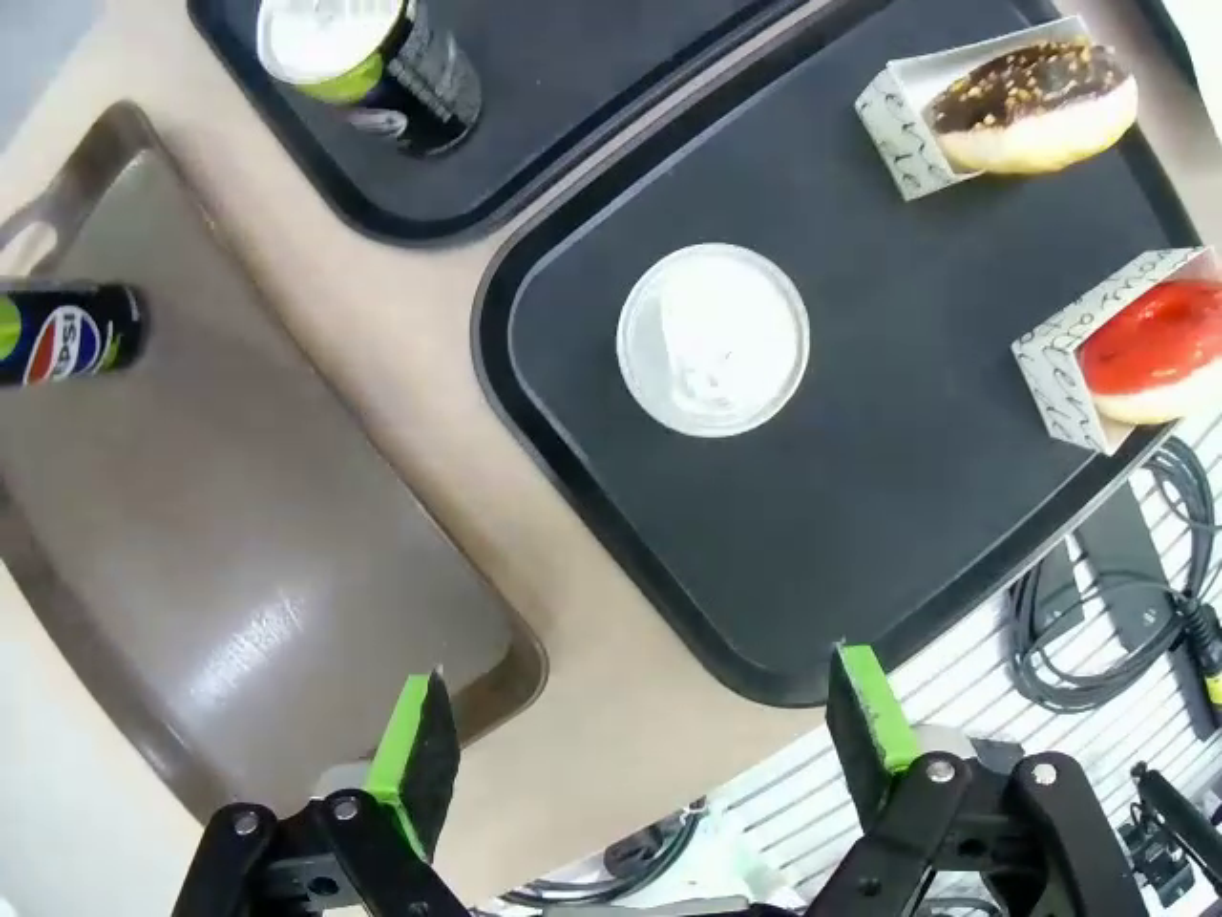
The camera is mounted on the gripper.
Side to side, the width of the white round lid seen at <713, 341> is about 0.084 meters.
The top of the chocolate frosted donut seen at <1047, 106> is 0.094 meters above the work surface.
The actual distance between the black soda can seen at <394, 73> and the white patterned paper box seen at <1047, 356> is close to 0.279 meters.
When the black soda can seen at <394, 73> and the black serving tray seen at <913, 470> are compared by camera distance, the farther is the black serving tray.
